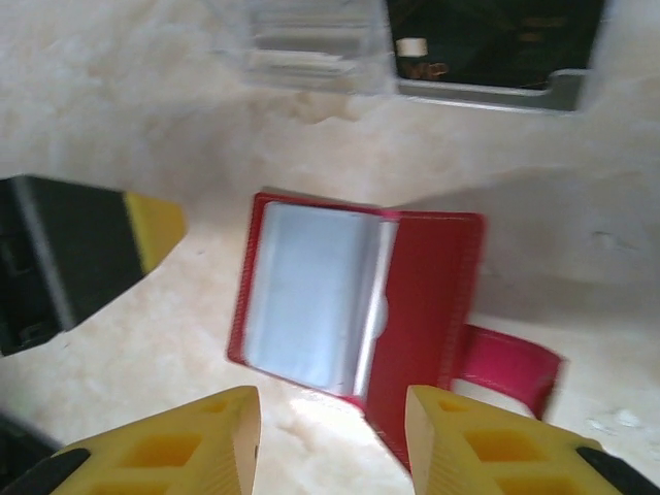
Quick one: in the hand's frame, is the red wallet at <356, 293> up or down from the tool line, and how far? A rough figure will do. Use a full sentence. In the gripper frame, the vertical correction needed to align with the red wallet at <356, 293> is 4 centimetres down.
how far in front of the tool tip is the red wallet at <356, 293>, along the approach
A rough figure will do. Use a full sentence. The fingertips would draw even with the red wallet at <356, 293> after a forward move of 12 centimetres.
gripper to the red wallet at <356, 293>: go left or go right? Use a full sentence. Relative to the end effector, the red wallet at <356, 293> falls on the right.
